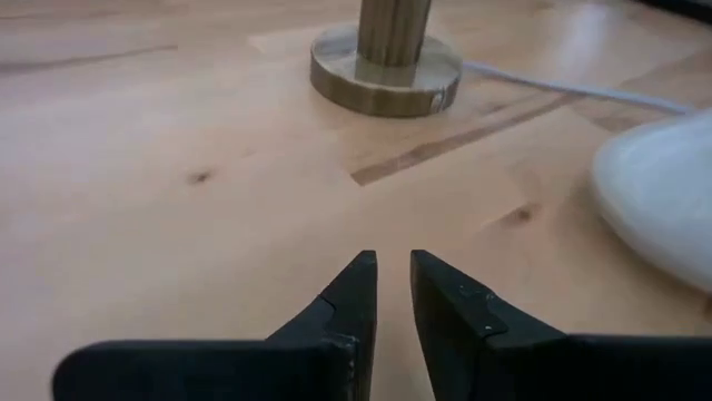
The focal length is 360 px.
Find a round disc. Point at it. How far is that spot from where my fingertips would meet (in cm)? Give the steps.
Where the fingertips would meet: at (392, 267), depth ≈ 11.0 cm
Round disc: at (412, 90), depth ≈ 20.4 cm
Forward = object depth - fingertip depth = 20.4 - 11.0 = 9.4 cm
Right of the fingertips ≈ 2.0 cm
Down from the fingertips ≈ -8.3 cm
Straight-line distance = sqrt(forward^2 + right^2 + down^2) = sqrt(9.4^2 + 2.0^2 + (-8.3)^2) = 12.7 cm
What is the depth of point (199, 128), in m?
0.181
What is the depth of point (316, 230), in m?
0.147
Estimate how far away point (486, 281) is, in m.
0.141
